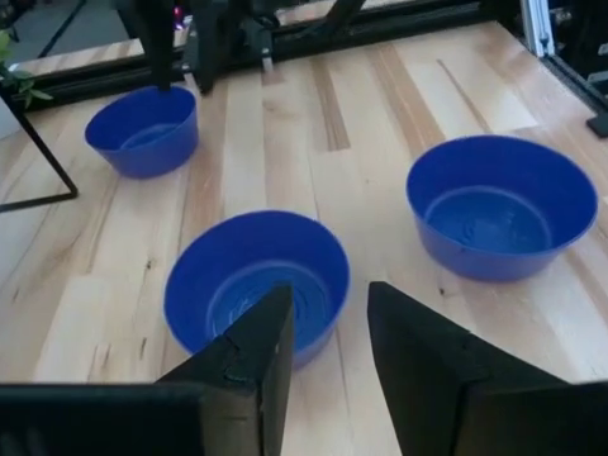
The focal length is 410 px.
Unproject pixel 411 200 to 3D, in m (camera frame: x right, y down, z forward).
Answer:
(0.076, -0.019, 0.296)

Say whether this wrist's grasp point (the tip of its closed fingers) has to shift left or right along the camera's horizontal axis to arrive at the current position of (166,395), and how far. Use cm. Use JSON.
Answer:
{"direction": "left", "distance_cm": 2.0}

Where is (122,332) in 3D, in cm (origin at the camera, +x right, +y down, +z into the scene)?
(-14.1, 8.1, 31.3)

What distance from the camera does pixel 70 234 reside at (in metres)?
0.400

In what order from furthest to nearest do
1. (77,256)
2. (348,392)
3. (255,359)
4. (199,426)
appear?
1. (77,256)
2. (348,392)
3. (255,359)
4. (199,426)

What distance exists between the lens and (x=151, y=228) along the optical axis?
15.28 inches

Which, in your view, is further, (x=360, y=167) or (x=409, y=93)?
(x=409, y=93)

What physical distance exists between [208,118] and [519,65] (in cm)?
37.9

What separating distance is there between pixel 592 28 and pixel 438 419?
2.327 ft

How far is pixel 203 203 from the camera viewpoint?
0.402 m

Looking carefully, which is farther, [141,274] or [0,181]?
[0,181]

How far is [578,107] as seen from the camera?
41.7cm

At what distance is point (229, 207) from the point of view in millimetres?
393

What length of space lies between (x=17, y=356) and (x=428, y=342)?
1.155 feet

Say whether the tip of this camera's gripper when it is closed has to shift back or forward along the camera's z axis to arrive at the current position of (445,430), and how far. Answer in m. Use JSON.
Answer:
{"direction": "back", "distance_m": 0.044}

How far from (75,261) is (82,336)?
87 millimetres

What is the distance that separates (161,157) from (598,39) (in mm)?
622

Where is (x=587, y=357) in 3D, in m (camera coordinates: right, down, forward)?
(0.173, 0.079, 0.251)

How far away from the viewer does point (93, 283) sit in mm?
352

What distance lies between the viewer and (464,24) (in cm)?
57.2

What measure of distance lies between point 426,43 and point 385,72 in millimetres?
89

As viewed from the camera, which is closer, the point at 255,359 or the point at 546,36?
the point at 255,359

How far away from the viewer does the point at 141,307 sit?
0.326 metres

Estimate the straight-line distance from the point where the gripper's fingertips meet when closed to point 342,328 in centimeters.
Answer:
18.7

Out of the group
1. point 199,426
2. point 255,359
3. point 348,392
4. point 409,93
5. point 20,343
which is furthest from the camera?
point 409,93

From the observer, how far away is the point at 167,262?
14.00 inches

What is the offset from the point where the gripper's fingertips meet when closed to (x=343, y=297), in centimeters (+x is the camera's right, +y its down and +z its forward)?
(1.7, 2.3, 14.5)
